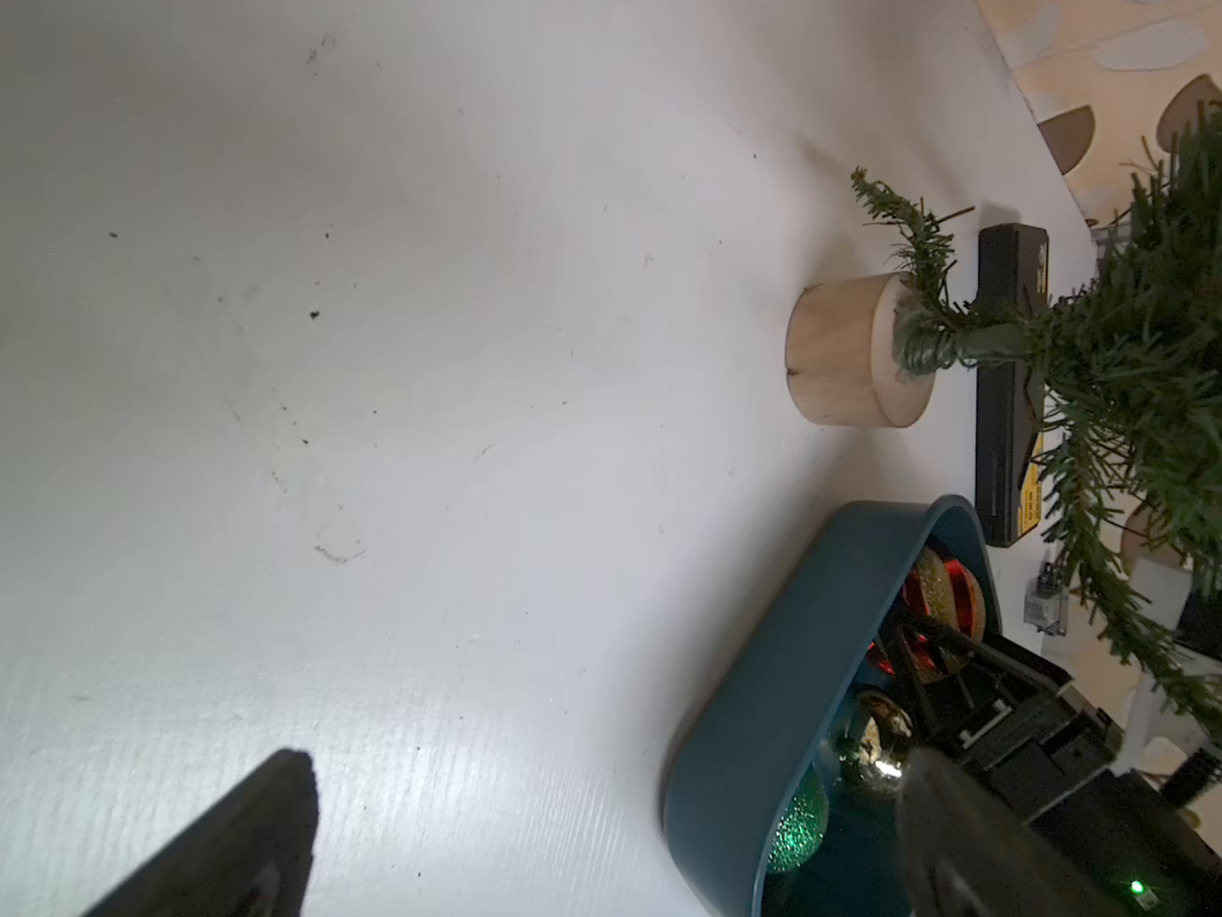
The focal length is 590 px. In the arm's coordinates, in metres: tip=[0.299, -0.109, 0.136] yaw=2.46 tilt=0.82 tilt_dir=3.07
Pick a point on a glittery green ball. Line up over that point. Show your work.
Glittery green ball: pixel (796, 844)
Where the gripper would land: (355, 609)
Offset right in the image ≈ 0.175 m
Offset up in the image ≈ -0.123 m
Image right, in the arm's axes = (cos(yaw), sin(yaw)) = (cos(2.46), sin(2.46)) = (-0.777, 0.630)
Image up, in the arm's axes = (-sin(yaw), cos(yaw)) = (-0.630, -0.777)
Move = offset right · image right + offset up · image up = 0.175 · (-0.777, 0.630) + (-0.123) · (-0.630, -0.777) = (-0.058, 0.206) m
Target = tip + move = (0.299, -0.109) + (-0.058, 0.206) = (0.241, 0.097) m
Length of the move = √((-0.058)² + 0.206²) = 0.214 m
Lined up before the move (within 0.02 m)? 0.214 ≥ 0.02, so no
